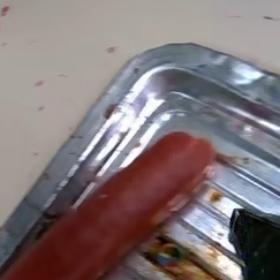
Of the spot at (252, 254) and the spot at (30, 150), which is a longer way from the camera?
the spot at (30, 150)

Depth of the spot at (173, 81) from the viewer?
about 15.0 centimetres

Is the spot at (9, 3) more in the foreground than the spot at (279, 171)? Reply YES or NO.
NO

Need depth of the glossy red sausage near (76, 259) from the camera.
about 11.7 centimetres

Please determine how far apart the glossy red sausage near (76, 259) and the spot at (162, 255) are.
about 2.5 centimetres

